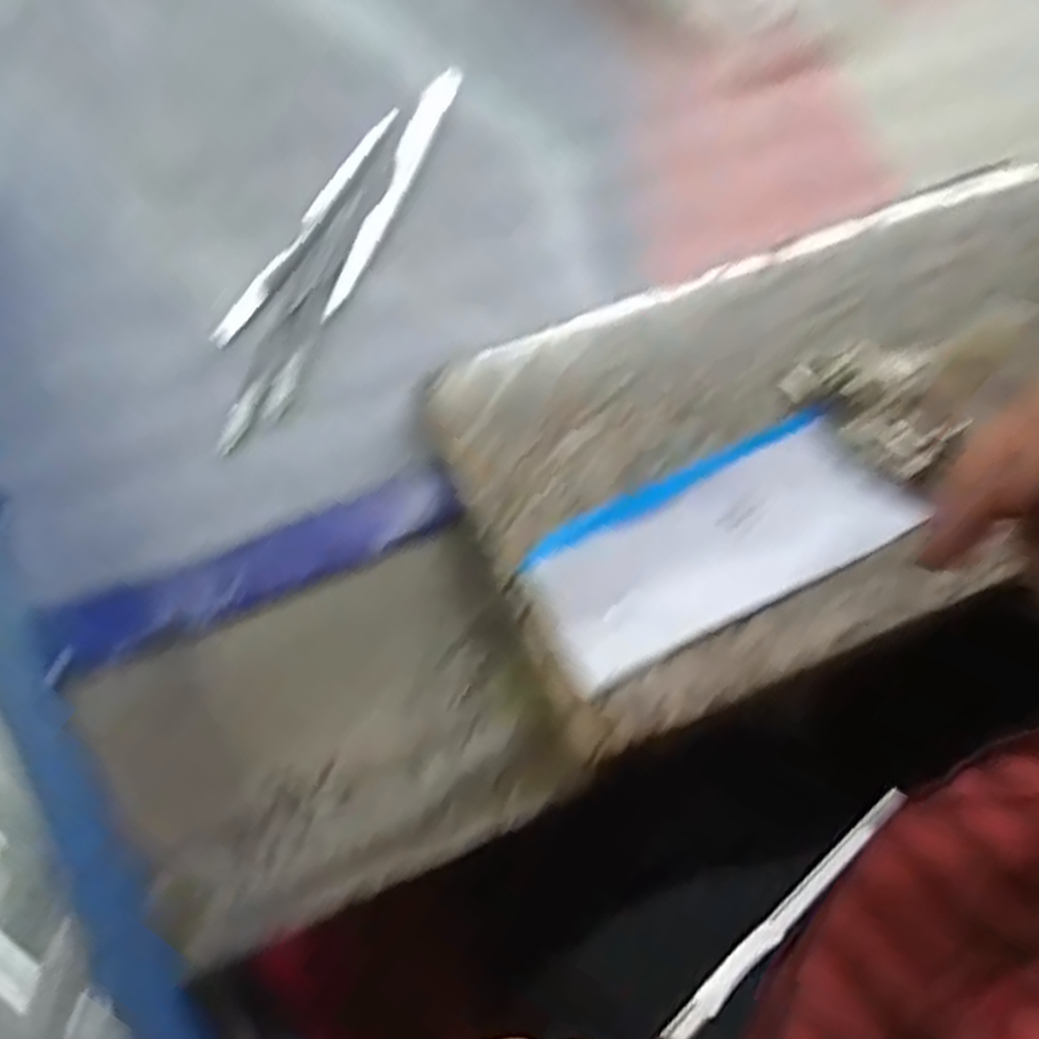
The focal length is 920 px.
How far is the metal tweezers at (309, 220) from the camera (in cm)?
33.5
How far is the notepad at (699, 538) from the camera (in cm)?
28.5
